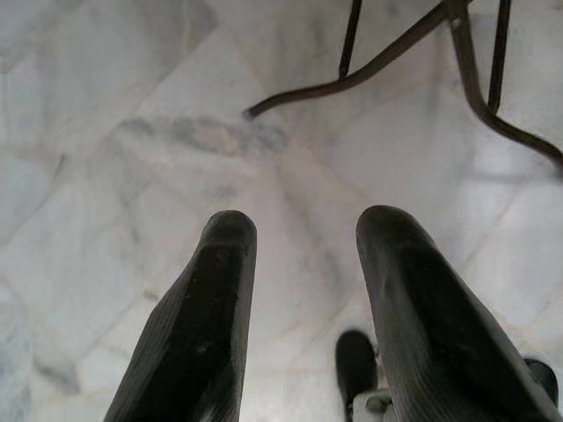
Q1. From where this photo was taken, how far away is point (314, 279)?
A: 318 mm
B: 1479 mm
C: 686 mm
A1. C

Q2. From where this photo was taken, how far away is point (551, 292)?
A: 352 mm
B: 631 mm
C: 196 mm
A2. B

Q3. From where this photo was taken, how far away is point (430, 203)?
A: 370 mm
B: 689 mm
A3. B

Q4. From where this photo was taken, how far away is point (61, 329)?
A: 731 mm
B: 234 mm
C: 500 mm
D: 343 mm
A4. A

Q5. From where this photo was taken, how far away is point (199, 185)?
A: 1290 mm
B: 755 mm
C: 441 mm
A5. B

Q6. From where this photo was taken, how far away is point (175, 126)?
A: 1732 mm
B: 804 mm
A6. B

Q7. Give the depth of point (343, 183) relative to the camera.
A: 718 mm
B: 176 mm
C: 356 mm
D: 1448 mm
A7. A

